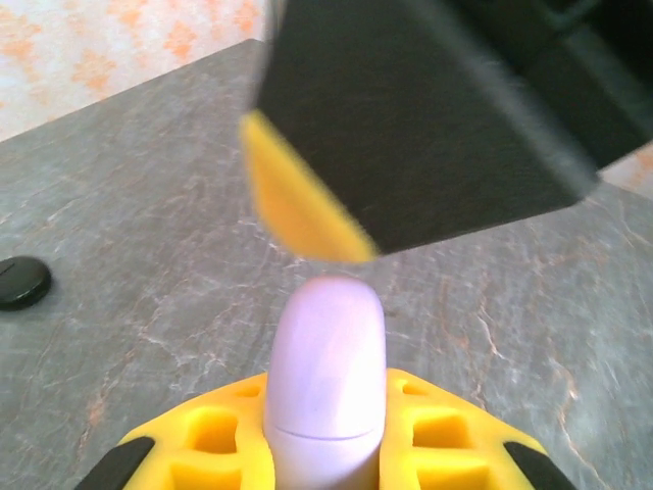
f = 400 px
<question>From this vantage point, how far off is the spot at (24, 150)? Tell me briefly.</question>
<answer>Depth: 0.451 metres.</answer>
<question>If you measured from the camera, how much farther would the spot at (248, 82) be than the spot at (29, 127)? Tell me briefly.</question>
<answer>Around 0.126 metres, I think.</answer>
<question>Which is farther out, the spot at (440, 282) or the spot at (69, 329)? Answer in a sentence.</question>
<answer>The spot at (440, 282) is more distant.</answer>
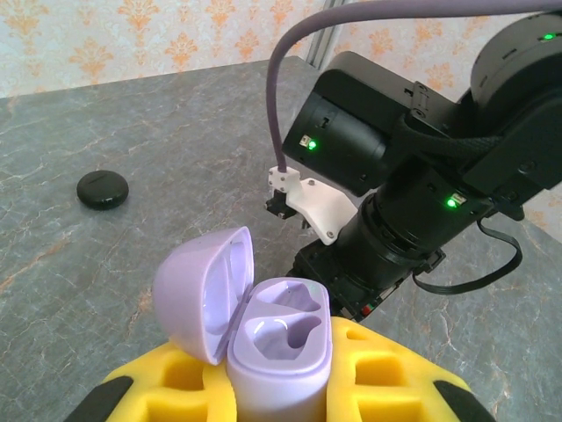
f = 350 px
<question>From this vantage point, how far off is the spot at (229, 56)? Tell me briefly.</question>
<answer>Depth: 0.645 metres.</answer>
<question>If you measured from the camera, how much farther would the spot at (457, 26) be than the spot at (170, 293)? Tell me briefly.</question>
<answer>Around 0.527 metres, I think.</answer>
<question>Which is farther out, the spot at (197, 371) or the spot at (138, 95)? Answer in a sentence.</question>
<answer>The spot at (138, 95) is more distant.</answer>
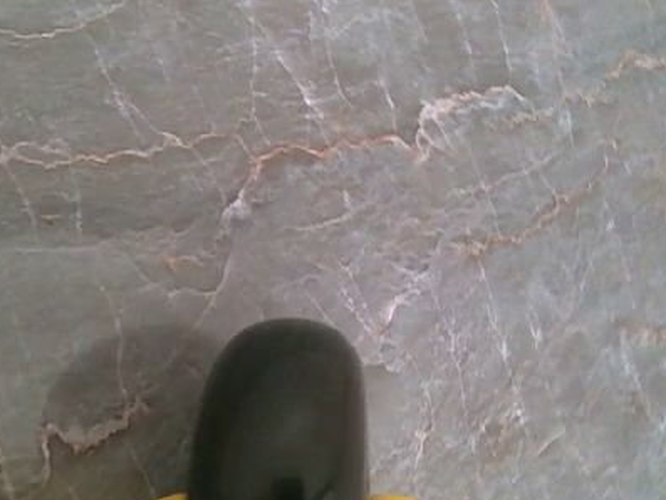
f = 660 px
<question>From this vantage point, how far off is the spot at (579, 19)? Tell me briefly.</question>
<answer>Depth: 0.183 metres.</answer>
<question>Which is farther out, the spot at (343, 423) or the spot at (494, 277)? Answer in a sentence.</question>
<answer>The spot at (494, 277) is more distant.</answer>
